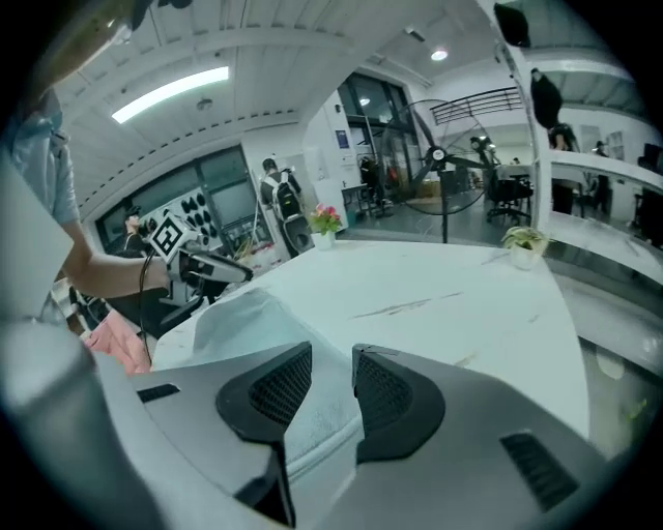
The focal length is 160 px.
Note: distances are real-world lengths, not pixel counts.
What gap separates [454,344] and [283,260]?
107.56 inches

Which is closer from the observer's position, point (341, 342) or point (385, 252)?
point (341, 342)

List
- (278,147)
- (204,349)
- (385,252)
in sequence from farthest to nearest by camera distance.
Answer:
(278,147)
(385,252)
(204,349)

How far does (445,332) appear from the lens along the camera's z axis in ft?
0.52

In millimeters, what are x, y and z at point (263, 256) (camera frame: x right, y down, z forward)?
(-1184, -206, 2558)

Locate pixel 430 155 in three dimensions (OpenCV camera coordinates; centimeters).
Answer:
(63.1, -72.7, 78.5)

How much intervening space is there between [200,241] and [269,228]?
116.11 inches

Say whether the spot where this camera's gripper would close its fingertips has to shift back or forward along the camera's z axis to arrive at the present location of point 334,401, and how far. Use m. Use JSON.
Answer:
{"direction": "forward", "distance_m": 0.022}

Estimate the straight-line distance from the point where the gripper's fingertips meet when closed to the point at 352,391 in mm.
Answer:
81

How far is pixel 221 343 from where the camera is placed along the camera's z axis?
0.788 feet

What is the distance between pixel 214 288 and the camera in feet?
0.91

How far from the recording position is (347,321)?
226 mm

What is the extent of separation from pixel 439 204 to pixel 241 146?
3.33m

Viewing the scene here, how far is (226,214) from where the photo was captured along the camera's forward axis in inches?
103.77

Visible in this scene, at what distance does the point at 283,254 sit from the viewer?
2655mm

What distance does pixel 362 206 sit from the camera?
3.66m

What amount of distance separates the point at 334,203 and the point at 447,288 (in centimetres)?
292.1

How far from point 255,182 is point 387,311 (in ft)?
10.67

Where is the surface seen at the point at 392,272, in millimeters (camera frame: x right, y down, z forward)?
(123, 10, 312)

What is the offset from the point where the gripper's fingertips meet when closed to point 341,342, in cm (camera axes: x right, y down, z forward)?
(1.8, 4.5, 8.8)

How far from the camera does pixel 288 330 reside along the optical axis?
238 millimetres

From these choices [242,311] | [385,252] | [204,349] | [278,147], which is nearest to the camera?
[204,349]

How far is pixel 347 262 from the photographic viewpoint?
416 millimetres

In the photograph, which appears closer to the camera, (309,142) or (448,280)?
(448,280)

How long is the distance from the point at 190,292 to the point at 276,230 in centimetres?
262.5

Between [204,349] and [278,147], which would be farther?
[278,147]

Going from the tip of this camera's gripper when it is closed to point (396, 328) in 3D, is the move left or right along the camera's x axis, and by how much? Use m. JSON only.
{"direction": "right", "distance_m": 0.090}
